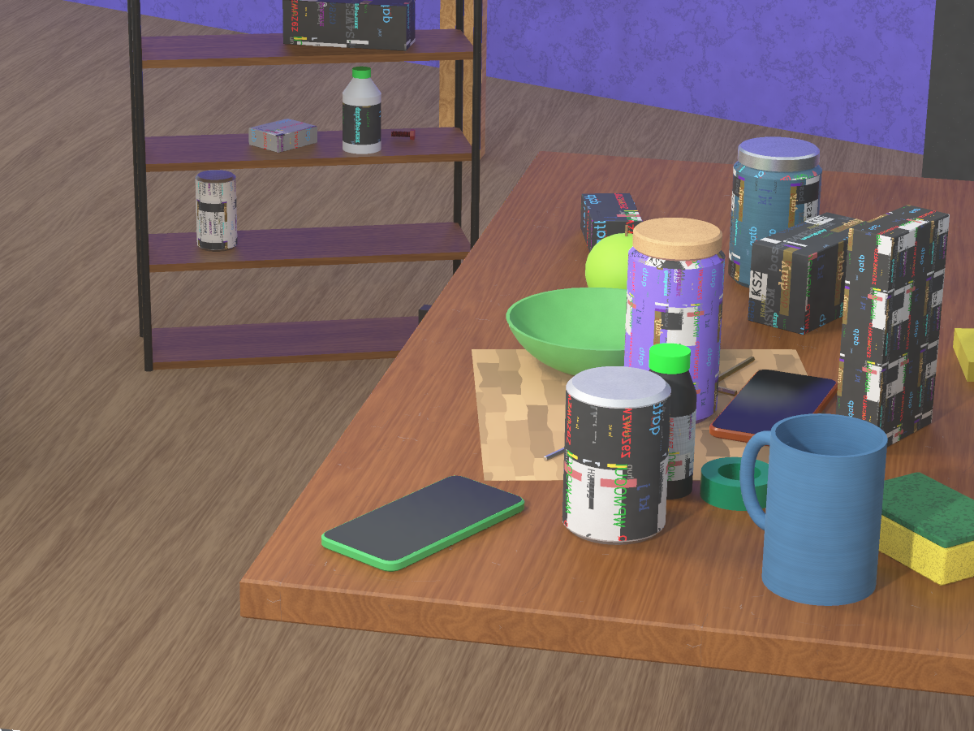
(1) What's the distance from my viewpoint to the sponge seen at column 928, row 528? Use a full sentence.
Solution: The range from the camera to the sponge seen at column 928, row 528 is 1.65 m.
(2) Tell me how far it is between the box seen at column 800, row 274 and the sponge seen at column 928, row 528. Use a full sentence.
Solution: A straight line from the box seen at column 800, row 274 to the sponge seen at column 928, row 528 would be 0.49 m long.
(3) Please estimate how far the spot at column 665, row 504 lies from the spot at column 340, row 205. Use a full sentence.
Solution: The 3D distance between the spot at column 665, row 504 and the spot at column 340, row 205 comes to 3.15 m.
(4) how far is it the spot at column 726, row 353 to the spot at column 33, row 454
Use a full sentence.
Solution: A string stretched from the spot at column 726, row 353 to the spot at column 33, row 454 would measure 1.76 m.
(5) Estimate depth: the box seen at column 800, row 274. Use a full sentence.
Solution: Looking through the camera, the box seen at column 800, row 274 is about 2.10 m away.
